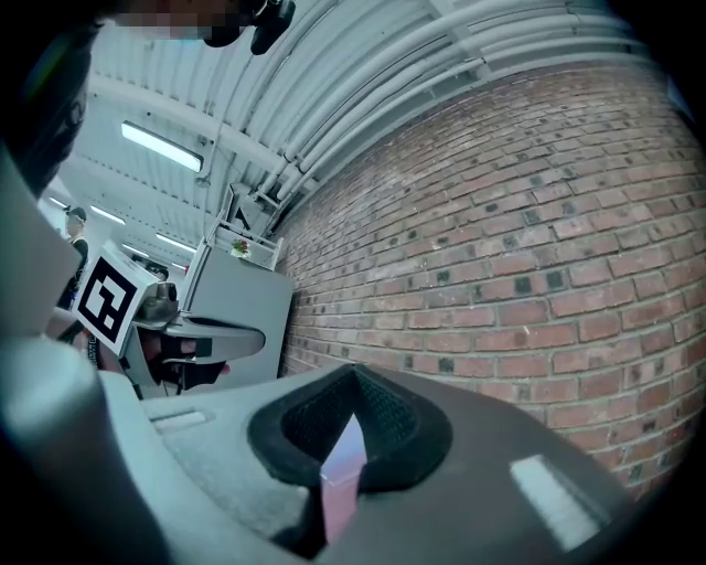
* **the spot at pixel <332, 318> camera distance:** 725 millimetres
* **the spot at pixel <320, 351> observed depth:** 712 millimetres
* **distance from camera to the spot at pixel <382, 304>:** 564 millimetres
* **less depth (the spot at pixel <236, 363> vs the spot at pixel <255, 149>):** the spot at pixel <236, 363>
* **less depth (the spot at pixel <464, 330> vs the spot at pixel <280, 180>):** the spot at pixel <464, 330>
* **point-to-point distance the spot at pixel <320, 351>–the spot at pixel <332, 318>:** 163 millimetres
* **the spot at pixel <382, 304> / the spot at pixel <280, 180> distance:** 1575 millimetres
